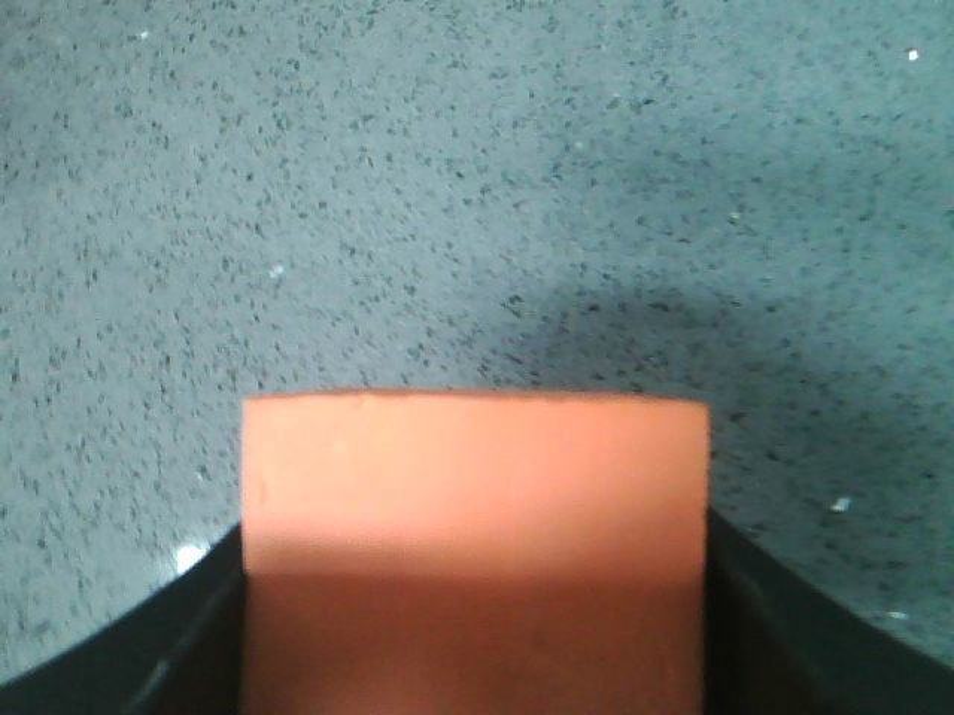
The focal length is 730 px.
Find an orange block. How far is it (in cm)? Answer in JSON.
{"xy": [462, 551], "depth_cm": 8.9}
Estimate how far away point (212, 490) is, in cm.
22.8
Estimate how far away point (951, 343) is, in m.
0.21
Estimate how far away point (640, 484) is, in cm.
9.1
